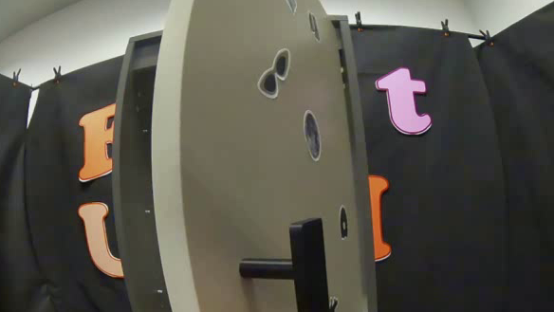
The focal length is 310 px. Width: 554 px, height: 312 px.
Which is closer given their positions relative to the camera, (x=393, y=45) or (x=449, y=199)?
(x=449, y=199)

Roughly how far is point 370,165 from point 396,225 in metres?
0.229

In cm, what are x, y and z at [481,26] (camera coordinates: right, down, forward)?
(94.8, -81.7, 117.9)

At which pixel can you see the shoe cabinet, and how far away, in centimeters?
[136, 222], 45.2 centimeters

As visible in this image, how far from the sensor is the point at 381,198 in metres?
0.907

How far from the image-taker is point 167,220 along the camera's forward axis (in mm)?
105

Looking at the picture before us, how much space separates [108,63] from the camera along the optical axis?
3.578 ft

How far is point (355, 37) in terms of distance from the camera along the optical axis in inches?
41.38

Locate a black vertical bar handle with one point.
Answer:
[309,288]

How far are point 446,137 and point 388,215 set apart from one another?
36.8cm

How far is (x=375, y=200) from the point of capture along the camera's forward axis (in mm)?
908

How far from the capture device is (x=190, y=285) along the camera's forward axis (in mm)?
99

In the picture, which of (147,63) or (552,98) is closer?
(147,63)

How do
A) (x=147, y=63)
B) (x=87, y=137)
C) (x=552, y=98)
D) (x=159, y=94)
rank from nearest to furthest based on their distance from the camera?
(x=159, y=94) < (x=147, y=63) < (x=552, y=98) < (x=87, y=137)

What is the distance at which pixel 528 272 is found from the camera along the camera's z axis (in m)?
0.735

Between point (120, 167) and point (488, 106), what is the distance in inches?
44.72

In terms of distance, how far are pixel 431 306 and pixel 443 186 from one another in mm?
466

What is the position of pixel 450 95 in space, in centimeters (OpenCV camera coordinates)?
(58.9, -27.4, 96.1)

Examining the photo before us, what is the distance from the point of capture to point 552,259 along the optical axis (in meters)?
0.657
